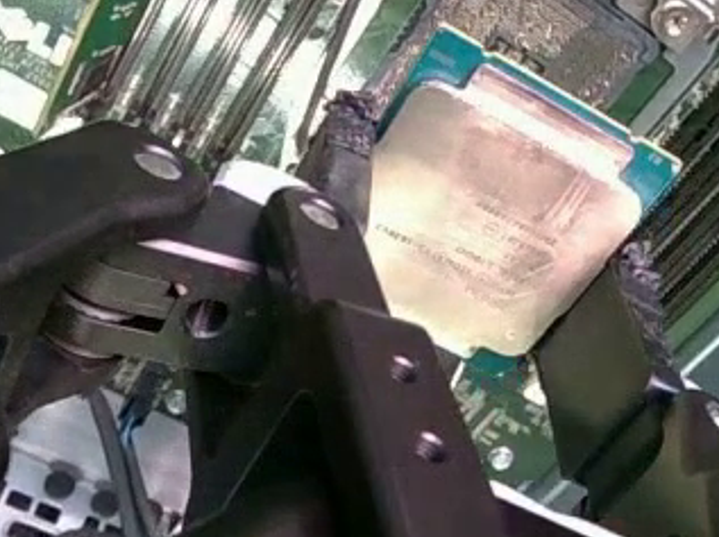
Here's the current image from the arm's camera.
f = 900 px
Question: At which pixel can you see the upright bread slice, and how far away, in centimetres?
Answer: This image doesn't seem to have an upright bread slice in it.

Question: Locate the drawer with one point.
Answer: I can't spot any drawer.

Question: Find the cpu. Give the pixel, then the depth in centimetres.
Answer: column 522, row 189, 13.9 cm

